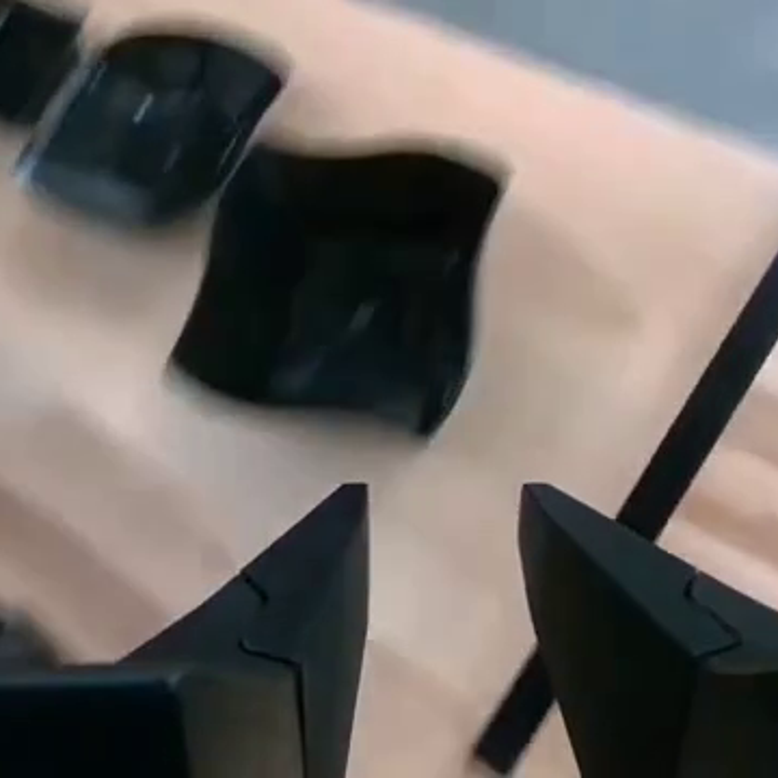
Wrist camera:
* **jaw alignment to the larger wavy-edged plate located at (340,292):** left 2.6 centimetres; up 0.6 centimetres
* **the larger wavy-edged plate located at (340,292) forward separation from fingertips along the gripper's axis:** 12.4 centimetres
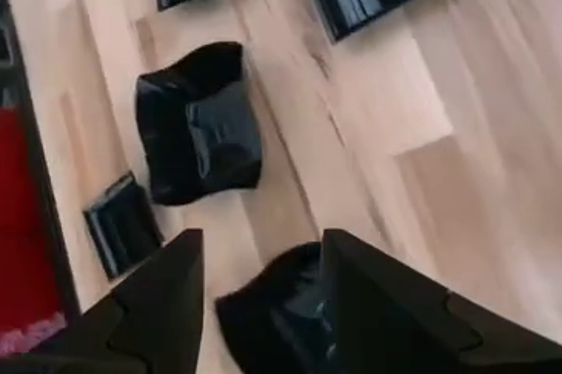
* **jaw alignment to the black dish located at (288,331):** right 2.8 centimetres; down 13.9 centimetres
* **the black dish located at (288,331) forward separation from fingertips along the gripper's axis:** 14.2 centimetres
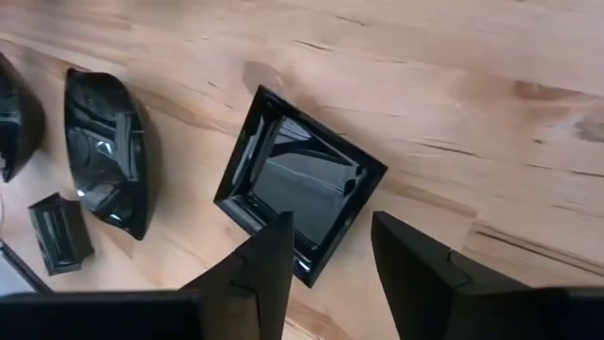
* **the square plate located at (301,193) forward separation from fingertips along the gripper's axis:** 2.8 centimetres
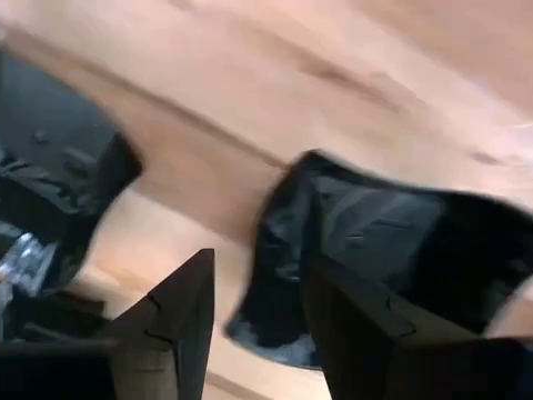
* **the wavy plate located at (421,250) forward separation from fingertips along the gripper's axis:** 2.1 centimetres
